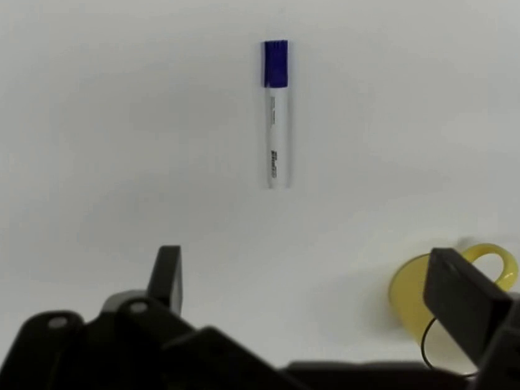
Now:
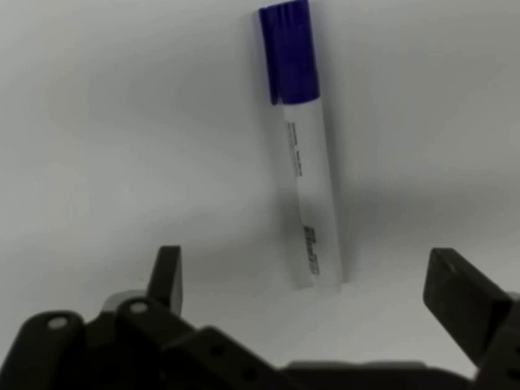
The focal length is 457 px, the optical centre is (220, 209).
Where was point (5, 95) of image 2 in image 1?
[134, 63]
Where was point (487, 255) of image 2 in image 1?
[359, 180]
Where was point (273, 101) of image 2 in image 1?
[264, 85]
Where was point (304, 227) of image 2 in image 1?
[271, 151]
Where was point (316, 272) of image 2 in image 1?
[274, 176]
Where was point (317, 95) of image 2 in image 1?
[286, 86]
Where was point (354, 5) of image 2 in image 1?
[307, 46]
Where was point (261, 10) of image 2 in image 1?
[265, 42]
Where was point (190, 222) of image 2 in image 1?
[214, 143]
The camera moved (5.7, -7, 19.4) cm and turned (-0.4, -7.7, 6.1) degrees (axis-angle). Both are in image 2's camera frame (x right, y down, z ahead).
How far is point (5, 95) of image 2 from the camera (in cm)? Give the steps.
Match in image 1: (134, 63)
Lens distortion: small
Corrected for the turn = (134, 63) rotated by (0.4, 7.7, -6.1) degrees = (181, 69)
Shift in x = 181 − 5 = 176 px
Pixels from centre = 181 − 220 = -39 px
Depth = (focal length × move right − pixels from centre × move ahead) ÷ shift = (457 × 5.7 − (-39) × 19.4) ÷ 176 = (2604.9 − (-756.6)) ÷ 176 = 3361.5 ÷ 176 = 19.1 cm
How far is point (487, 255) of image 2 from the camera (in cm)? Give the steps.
Match in image 1: (359, 180)
Lens distortion: small
Corrected for the turn = (359, 180) rotated by (0.4, 7.7, -6.1) degrees = (425, 156)
Shift in y = 156 − 255 = -99 px
Pixels from centre = 156 − 209 = -53 px
Depth = (focal length × move down − pixels from centre × move ahead) ÷ shift = (457 × (-7) − (-53) × 19.4) ÷ (-99) = (-3199 − (-1028.2)) ÷ (-99) = -2170.8 ÷ (-99) = 21.9 cm
